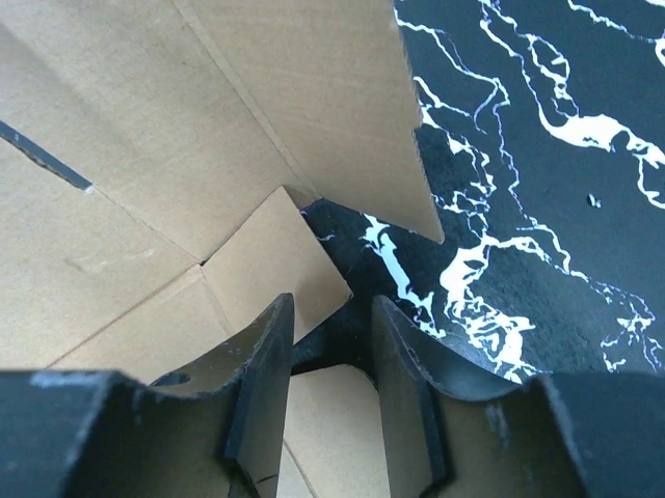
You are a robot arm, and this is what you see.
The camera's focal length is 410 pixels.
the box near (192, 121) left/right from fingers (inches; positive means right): -1.7
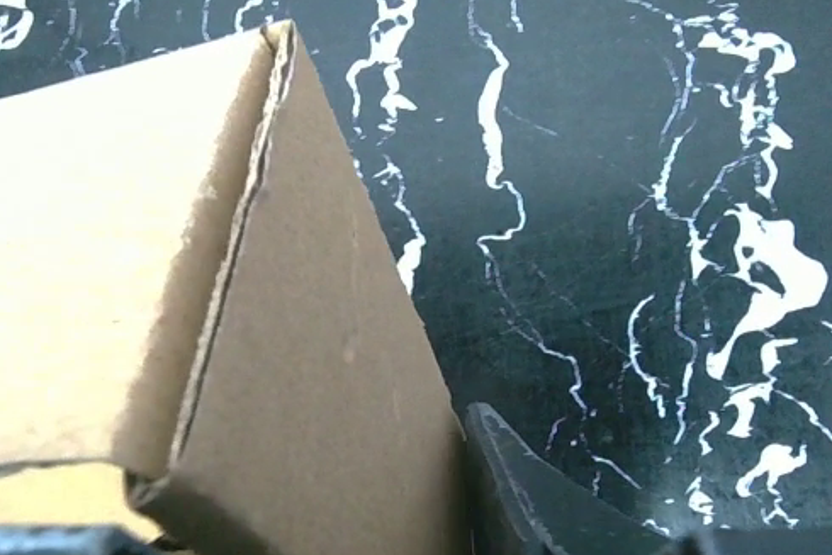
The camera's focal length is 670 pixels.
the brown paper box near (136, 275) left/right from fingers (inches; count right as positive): -0.9
